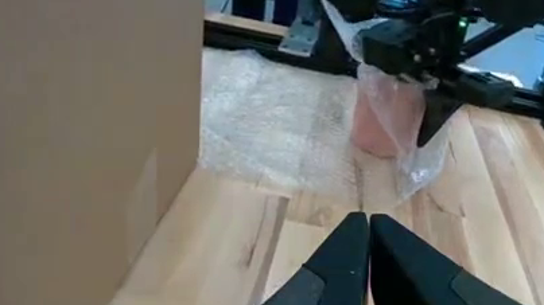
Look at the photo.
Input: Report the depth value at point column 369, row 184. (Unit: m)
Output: 0.437
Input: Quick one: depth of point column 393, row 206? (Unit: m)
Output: 0.412
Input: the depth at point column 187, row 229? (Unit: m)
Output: 0.364
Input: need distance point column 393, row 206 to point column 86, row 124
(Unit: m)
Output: 0.290
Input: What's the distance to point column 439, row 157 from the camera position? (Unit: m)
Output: 0.473
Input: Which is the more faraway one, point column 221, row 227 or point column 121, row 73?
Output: point column 221, row 227
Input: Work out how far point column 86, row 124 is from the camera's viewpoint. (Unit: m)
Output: 0.216
